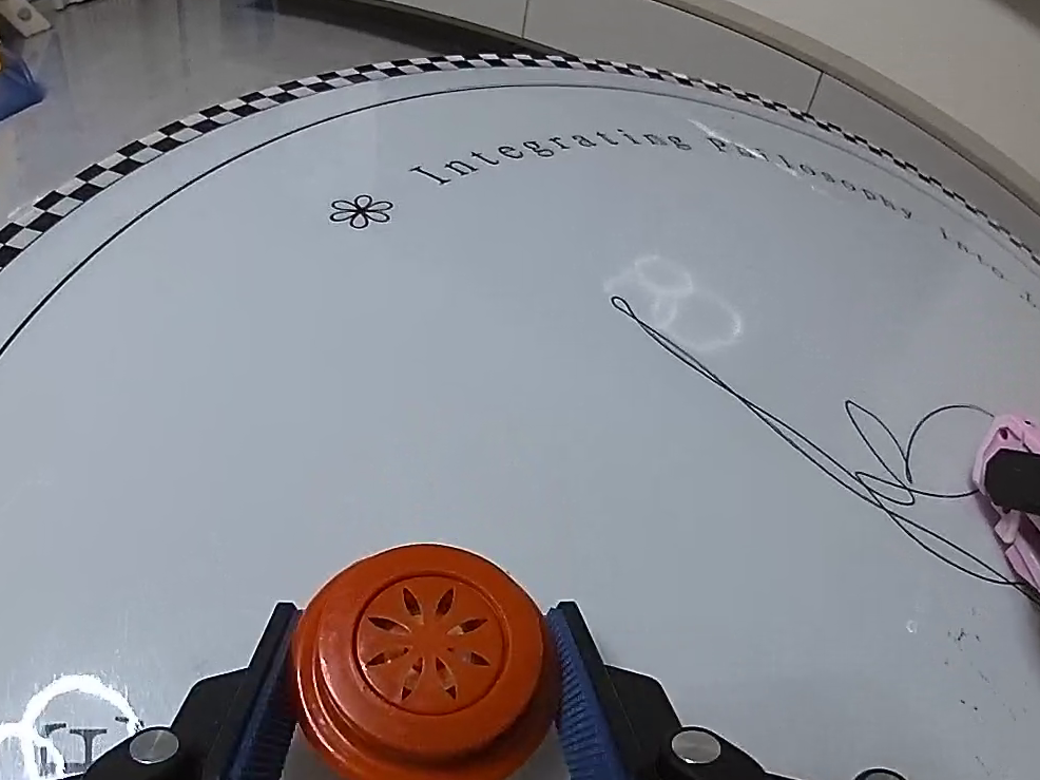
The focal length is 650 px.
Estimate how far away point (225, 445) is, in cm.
15.7
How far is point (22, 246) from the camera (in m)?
0.205
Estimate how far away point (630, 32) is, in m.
1.030
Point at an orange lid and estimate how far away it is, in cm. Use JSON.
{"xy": [422, 650], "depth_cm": 9.1}
